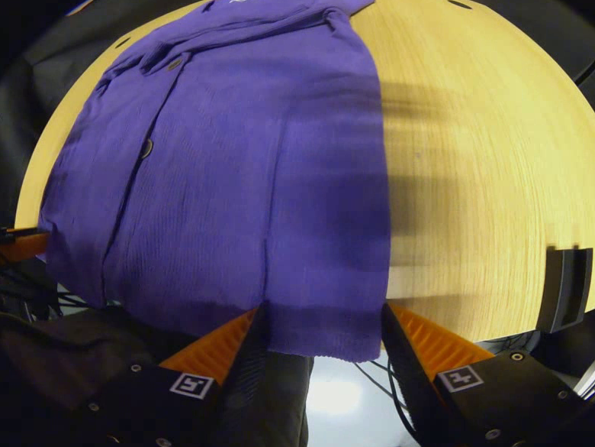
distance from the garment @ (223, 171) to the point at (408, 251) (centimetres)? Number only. 13
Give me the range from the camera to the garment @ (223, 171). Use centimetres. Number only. 16
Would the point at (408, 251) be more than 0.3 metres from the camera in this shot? No
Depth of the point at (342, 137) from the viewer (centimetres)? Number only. 15
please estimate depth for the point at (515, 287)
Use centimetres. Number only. 12
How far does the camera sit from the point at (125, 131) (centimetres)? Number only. 18
